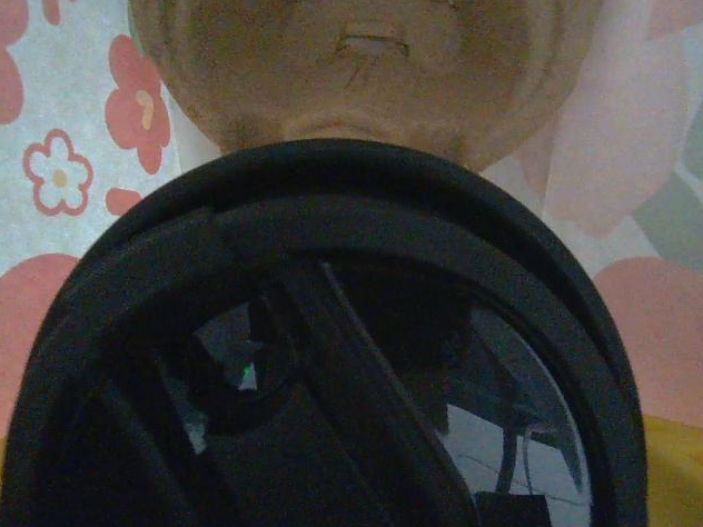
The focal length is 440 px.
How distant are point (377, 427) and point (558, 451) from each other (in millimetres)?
45

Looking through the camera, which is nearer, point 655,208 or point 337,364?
point 337,364

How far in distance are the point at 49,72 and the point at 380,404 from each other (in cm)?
15.1

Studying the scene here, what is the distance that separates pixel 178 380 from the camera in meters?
0.081

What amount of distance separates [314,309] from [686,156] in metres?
0.159

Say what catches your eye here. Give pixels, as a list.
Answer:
- takeout coffee [328, 364]

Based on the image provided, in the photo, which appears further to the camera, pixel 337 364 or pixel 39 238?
pixel 39 238

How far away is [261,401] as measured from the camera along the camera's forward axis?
0.081 meters

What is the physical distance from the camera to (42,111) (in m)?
0.146

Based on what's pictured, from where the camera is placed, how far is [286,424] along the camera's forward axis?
0.260 ft

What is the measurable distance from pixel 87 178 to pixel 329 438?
13.9cm

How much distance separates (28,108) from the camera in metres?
0.146

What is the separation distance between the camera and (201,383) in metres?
0.082

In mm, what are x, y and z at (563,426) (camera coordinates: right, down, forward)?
(44, 34, 90)

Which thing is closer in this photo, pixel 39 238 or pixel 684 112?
pixel 684 112

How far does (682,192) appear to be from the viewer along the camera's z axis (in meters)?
0.164

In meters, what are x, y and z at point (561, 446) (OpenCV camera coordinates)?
(0.044, 0.039, 0.091)

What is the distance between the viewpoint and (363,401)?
2.95 inches
